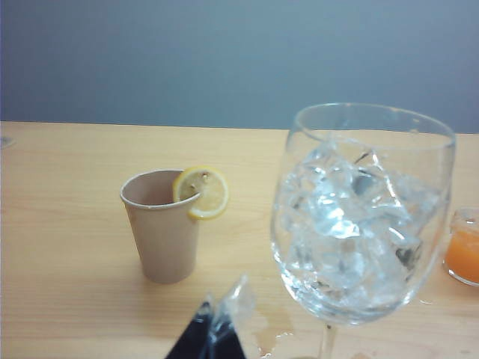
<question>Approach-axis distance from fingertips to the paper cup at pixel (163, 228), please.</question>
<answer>0.170 m</answer>
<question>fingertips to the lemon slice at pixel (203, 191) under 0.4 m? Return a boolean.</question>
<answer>true</answer>
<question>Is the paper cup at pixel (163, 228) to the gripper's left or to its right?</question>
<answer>left</answer>
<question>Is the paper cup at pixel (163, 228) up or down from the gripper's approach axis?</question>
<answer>down</answer>
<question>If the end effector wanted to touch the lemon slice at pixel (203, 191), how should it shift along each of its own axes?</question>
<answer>0.030 m left; 0.076 m down; 0.194 m forward</answer>
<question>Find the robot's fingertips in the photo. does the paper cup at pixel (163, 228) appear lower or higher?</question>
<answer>higher</answer>
